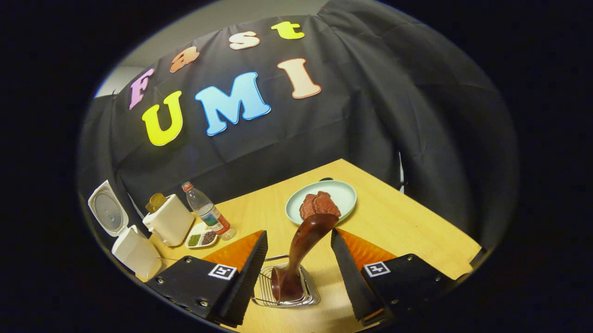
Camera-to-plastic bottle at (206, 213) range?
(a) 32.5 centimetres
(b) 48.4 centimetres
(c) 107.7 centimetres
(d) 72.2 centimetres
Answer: (a)
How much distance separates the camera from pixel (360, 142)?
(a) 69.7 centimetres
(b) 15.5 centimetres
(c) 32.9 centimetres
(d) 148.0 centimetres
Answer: (a)
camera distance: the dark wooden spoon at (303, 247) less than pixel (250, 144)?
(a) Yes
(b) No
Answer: (a)
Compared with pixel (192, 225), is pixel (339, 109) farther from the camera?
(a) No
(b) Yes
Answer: (b)
